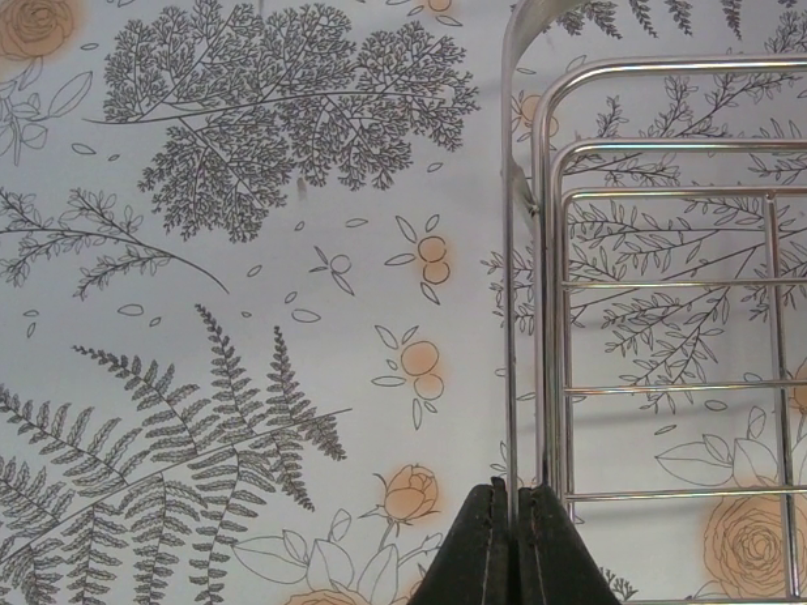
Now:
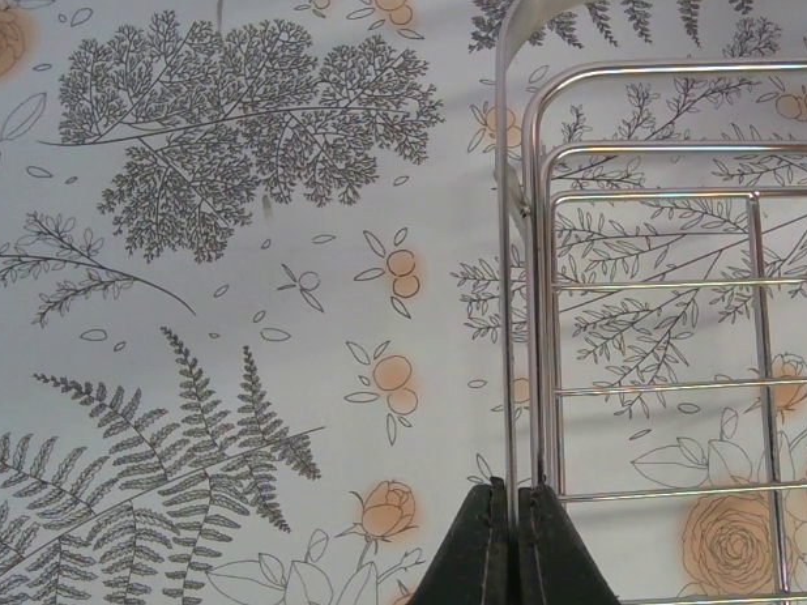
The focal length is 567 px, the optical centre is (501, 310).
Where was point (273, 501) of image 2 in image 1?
[299, 479]
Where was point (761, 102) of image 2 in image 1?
[802, 98]
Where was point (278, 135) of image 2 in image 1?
[315, 118]
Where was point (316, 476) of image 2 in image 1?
[341, 457]
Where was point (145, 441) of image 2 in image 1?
[177, 415]
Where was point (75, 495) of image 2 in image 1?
[109, 465]
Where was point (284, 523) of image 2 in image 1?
[308, 501]
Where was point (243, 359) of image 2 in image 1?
[274, 339]
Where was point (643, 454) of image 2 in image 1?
[668, 449]
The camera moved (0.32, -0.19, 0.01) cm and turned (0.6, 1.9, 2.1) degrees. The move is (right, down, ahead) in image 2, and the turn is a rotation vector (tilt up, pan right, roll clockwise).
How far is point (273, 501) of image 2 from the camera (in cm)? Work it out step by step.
Match in image 1: (299, 479)
Lens distortion: small
Without the rotation = (299, 479) rotated by (-0.6, -1.9, -2.1) degrees = (283, 495)
Disparity in x = 283 - 273 = 10 px
Pixels from centre = 283 - 501 = -218 px
Depth = (focal length · move right - pixels from centre · move ahead) / disparity = (567 · 0.32 - (-218) · 0.01) / 10 = (181.44 - (-2.18)) / 10 = 183.62 / 10 = 18.4 cm
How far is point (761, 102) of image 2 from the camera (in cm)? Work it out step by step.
Match in image 1: (802, 98)
Lens distortion: small
Without the rotation = (802, 98) rotated by (-0.6, -1.9, -2.1) degrees = (770, 98)
Disparity in x = 770 - 761 = 9 px, too small to triangulate
Estimated depth ≈ 20.3 cm
